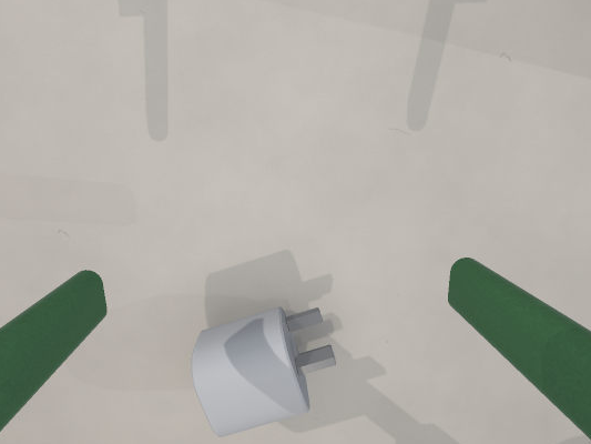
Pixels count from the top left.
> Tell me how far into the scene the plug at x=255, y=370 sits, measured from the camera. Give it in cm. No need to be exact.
14 centimetres
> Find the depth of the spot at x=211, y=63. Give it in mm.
141 millimetres
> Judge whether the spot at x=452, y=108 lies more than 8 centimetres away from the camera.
yes
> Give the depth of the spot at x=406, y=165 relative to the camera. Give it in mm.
160 millimetres
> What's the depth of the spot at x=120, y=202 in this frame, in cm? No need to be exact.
15 centimetres
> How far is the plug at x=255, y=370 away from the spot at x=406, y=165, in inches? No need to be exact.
5 inches
